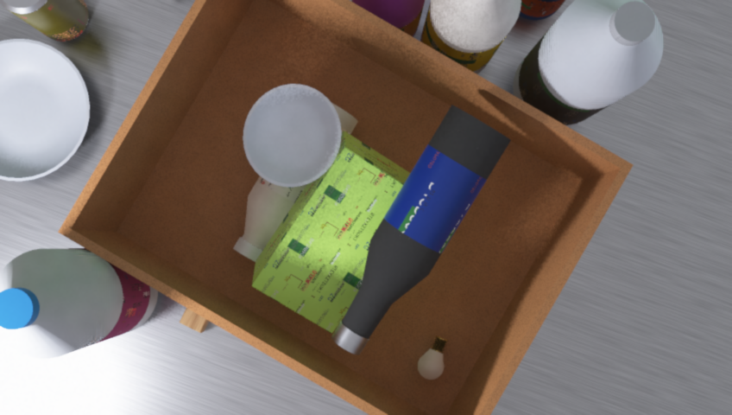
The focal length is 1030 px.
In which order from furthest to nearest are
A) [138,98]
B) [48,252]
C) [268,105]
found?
[268,105], [138,98], [48,252]

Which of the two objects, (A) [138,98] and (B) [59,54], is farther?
(B) [59,54]

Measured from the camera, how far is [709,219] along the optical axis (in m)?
1.062

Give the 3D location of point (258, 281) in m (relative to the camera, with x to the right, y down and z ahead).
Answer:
(-0.099, 0.068, 0.953)

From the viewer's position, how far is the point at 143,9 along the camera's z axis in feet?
3.504

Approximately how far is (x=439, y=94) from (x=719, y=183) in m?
0.304

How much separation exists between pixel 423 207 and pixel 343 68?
245mm

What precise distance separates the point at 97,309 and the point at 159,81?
0.208 metres

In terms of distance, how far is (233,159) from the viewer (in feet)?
3.475

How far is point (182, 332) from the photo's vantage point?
105.5 centimetres

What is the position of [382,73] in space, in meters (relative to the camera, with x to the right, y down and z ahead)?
(0.017, -0.138, 1.063)

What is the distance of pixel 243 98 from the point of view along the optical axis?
41.80 inches

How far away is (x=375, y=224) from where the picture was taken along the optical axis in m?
0.941

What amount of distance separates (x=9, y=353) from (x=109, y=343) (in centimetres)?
10.2

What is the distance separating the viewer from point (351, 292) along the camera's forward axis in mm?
960

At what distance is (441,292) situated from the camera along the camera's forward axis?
1.055 m

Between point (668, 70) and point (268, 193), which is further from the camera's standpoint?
point (668, 70)

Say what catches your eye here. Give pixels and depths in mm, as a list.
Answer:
- bowl [292,135]: 962 mm
- box [330,235]: 943 mm
